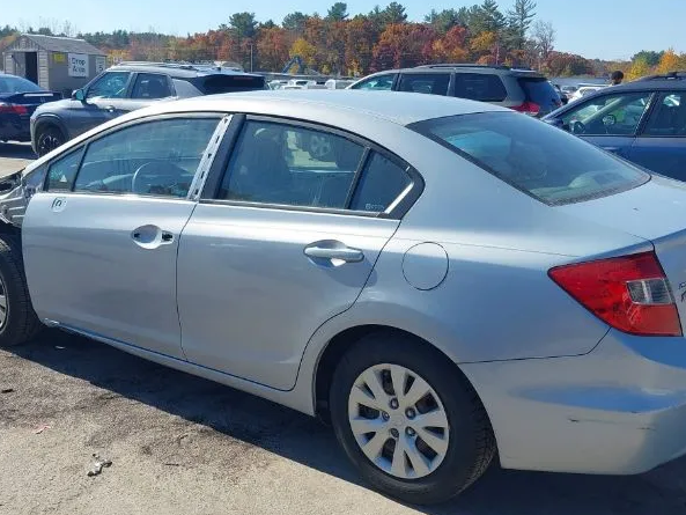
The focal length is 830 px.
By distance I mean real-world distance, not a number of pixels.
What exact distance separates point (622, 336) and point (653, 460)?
494mm

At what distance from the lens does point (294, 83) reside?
95.9 ft

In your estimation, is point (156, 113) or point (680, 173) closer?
point (156, 113)

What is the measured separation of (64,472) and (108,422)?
52 centimetres

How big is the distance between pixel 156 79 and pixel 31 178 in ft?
26.0

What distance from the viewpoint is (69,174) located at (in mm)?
4707

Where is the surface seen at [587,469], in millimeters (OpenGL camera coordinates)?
(900, -781, -3068)

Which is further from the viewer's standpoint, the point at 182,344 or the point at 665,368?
the point at 182,344

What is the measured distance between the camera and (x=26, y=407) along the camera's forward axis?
4.37m

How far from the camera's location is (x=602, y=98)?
27.0ft

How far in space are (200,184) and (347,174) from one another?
835 mm

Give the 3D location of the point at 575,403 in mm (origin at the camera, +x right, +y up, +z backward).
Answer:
(823, -516, -2947)

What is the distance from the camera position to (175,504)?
3447 mm

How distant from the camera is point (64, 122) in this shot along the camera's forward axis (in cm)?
1372

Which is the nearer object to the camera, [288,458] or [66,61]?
[288,458]

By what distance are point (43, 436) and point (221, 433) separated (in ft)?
2.87

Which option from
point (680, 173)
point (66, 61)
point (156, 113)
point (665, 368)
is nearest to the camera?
point (665, 368)

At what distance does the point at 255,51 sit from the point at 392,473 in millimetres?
65906

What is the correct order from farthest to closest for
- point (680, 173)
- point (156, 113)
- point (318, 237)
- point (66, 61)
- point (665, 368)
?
point (66, 61), point (680, 173), point (156, 113), point (318, 237), point (665, 368)

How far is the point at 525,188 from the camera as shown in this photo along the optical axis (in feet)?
11.0

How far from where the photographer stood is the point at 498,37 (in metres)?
68.0

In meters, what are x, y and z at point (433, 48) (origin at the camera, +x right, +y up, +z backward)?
(6.22, 14.46, -57.59)

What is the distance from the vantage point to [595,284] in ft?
9.53
